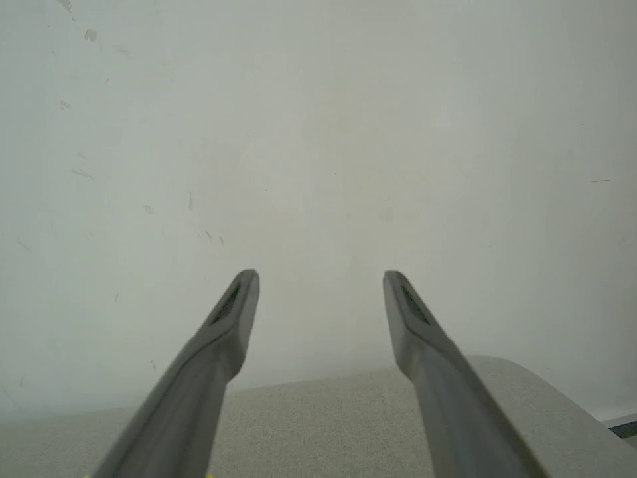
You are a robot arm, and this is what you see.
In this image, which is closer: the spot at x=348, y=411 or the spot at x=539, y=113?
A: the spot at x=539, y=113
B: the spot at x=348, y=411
B
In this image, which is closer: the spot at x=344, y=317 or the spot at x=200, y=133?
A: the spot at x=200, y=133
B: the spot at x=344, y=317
A
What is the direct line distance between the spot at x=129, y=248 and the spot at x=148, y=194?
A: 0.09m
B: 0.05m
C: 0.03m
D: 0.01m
A
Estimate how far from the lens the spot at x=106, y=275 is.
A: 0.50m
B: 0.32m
A
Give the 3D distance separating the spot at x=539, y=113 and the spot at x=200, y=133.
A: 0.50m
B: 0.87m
A
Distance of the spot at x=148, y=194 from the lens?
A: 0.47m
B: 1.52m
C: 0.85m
A
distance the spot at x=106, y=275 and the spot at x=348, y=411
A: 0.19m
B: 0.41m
B
